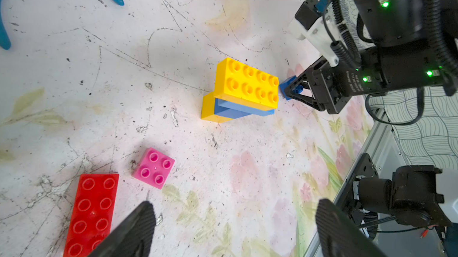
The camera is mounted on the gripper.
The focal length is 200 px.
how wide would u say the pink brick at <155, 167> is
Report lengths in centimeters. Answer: approximately 3.3 centimeters
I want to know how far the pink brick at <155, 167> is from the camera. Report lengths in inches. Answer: approximately 8.5 inches
